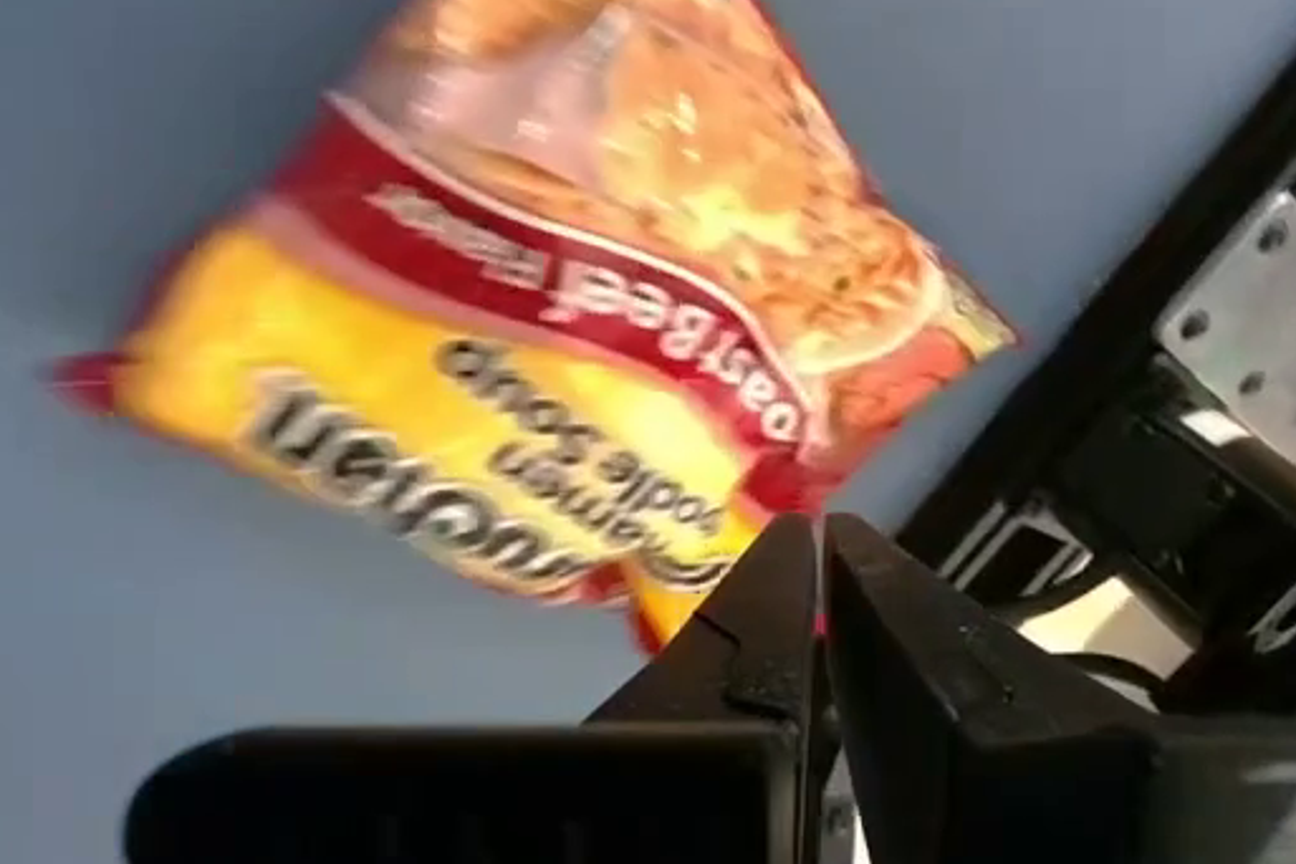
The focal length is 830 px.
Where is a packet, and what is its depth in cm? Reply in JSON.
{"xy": [567, 319], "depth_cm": 12.4}
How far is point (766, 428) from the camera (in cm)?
14.7
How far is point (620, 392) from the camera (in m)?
0.13
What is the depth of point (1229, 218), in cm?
21.6
